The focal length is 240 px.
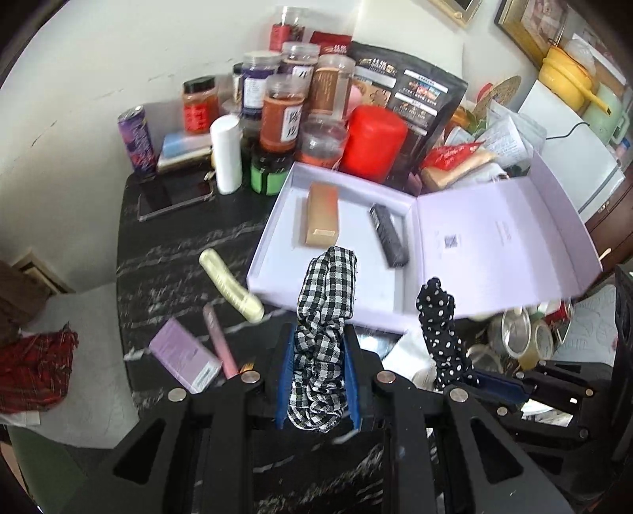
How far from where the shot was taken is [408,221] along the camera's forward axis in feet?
1.321

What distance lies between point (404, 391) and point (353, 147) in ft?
1.279

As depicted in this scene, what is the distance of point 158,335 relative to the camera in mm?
248

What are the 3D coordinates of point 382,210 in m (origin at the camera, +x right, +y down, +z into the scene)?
(0.117, -0.100, 0.404)

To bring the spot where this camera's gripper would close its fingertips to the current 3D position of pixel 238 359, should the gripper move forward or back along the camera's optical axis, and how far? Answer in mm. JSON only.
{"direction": "forward", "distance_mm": 140}

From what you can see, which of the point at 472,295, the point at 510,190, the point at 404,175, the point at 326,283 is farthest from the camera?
the point at 404,175

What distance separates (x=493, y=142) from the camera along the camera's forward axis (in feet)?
1.338

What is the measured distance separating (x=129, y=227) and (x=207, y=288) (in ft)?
0.662

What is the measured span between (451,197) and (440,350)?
0.991 feet

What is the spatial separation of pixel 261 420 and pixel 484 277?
0.296m

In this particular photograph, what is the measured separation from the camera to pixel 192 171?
0.402 meters

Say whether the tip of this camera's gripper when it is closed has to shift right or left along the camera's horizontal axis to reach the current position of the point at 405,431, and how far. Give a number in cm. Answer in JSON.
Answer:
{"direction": "right", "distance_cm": 2.4}

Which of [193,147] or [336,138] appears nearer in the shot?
[336,138]

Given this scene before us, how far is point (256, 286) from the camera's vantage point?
282 millimetres

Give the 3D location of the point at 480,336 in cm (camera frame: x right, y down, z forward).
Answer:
(29.0, 12.2, 34.4)

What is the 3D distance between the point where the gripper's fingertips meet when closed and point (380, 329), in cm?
21.7

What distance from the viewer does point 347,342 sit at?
100 millimetres

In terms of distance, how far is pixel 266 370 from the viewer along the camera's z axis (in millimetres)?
83

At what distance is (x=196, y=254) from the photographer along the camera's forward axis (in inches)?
12.92

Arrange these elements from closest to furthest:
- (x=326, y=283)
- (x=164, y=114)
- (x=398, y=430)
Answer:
(x=398, y=430), (x=326, y=283), (x=164, y=114)

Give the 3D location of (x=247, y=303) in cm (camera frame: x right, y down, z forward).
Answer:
(-8.2, 4.3, 28.0)

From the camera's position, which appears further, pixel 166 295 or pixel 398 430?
pixel 166 295

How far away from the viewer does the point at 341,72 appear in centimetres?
27.0

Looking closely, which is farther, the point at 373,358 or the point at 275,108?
the point at 275,108

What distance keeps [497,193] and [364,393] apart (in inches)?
15.15

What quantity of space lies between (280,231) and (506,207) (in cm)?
35.4

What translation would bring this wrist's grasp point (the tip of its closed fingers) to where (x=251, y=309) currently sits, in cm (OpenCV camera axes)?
(-7.5, 1.5, 14.4)
